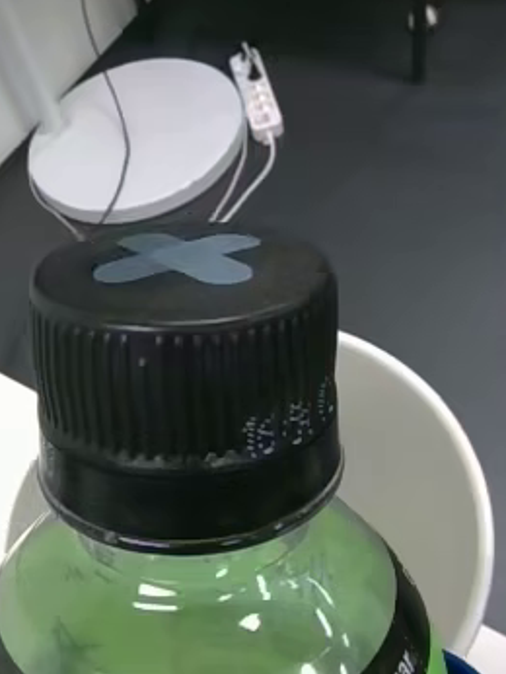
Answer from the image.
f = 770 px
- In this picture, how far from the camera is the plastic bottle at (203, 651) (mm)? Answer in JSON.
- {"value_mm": 88}
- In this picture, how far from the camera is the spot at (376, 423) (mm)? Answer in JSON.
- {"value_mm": 377}
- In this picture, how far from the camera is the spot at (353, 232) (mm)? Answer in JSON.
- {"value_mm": 1666}
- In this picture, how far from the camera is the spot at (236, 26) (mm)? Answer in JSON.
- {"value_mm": 2211}
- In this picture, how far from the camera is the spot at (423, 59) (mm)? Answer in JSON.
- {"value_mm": 1903}
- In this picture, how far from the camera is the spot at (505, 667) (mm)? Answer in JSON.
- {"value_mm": 465}
